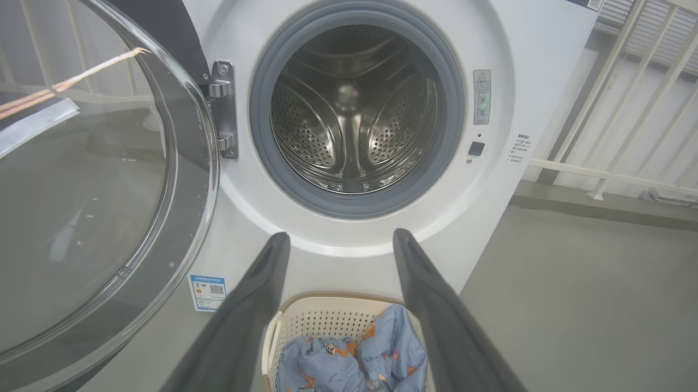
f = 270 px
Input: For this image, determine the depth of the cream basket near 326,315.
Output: roughly 57.4 cm
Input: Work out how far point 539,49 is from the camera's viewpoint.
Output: roughly 36.3 cm
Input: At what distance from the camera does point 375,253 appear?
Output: roughly 53.8 cm
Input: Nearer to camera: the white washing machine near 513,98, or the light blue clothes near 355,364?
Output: the white washing machine
